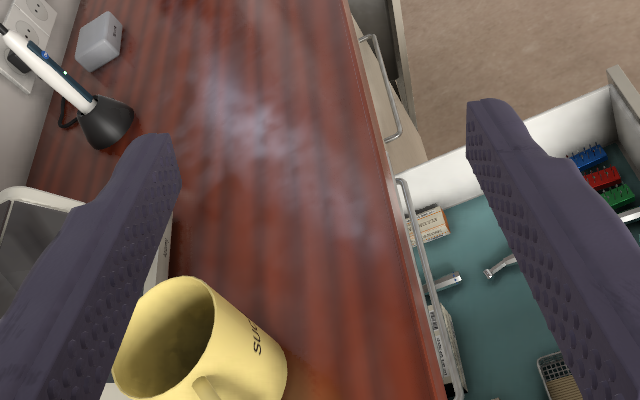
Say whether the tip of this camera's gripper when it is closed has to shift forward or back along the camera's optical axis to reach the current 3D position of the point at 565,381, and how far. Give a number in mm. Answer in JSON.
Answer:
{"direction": "forward", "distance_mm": 594}

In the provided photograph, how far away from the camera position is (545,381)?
787 mm

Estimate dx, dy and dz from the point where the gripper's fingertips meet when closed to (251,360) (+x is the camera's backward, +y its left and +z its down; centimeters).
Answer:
(-30.1, 5.4, 14.1)

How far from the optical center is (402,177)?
0.952 meters

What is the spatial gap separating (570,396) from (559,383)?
0.020 m

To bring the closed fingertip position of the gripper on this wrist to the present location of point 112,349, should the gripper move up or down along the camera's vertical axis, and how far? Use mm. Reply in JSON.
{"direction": "down", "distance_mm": 44}

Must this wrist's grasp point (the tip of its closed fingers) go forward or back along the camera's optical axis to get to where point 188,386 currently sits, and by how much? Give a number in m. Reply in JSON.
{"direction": "forward", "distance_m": 0.258}

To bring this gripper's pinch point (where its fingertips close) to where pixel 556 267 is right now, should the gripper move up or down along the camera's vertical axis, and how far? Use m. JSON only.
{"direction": "down", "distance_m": 0.027}

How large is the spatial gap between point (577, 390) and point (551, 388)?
31mm

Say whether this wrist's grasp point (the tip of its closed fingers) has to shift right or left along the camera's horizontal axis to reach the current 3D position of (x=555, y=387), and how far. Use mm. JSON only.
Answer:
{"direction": "right", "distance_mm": 301}

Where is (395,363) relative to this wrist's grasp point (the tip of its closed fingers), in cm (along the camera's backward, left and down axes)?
(-30.5, -6.0, 14.5)

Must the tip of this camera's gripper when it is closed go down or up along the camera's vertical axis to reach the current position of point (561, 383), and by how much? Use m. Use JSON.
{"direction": "down", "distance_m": 0.250}

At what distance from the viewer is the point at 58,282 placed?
0.353ft

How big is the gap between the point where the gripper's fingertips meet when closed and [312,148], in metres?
0.497

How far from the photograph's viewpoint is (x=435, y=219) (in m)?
0.980

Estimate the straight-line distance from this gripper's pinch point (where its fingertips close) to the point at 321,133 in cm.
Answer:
50.5

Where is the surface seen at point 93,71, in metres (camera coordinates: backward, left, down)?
(-1.054, 0.399, -0.226)

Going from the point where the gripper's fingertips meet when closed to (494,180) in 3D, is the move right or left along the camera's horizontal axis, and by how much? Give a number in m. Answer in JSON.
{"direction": "right", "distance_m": 0.041}

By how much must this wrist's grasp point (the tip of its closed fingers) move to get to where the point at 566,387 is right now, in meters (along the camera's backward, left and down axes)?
(-0.590, -0.312, 0.253)

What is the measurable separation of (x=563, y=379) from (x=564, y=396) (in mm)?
22
